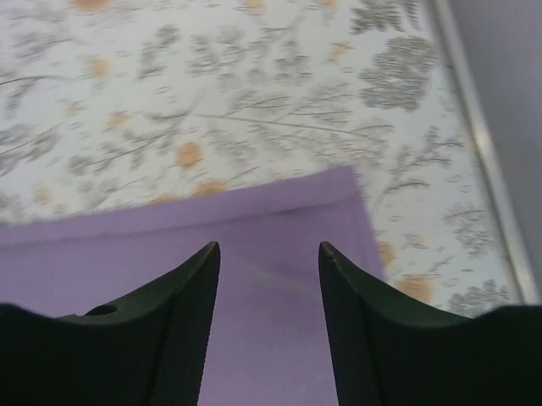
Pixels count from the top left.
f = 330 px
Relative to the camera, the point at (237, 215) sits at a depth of 0.268m.
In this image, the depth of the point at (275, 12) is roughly 0.265m.
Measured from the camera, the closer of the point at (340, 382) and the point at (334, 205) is the point at (340, 382).
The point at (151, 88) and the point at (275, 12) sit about 0.118m from each other.
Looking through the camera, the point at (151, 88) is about 0.271m away.
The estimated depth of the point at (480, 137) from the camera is 0.262m.
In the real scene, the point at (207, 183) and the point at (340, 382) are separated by 0.199m, point to point.
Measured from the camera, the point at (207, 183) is 0.269m away.
